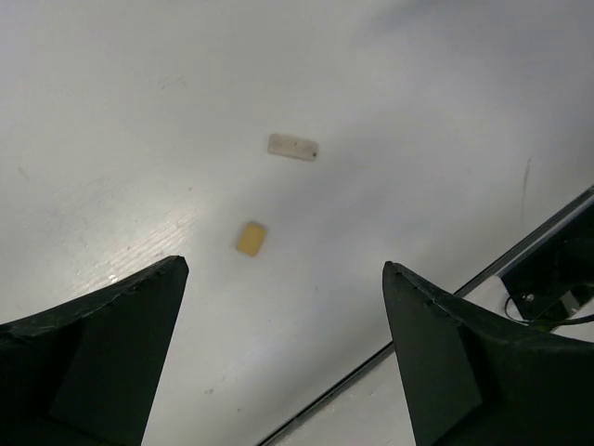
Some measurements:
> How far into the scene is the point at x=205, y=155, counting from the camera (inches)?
roughly 15.5in
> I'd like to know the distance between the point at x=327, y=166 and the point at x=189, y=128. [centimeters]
roughly 15.7cm
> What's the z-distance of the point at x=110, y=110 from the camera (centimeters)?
roughly 37.4cm
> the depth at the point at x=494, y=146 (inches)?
roughly 18.3in
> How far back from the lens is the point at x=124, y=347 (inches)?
roughly 3.9in
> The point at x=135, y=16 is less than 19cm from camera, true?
no
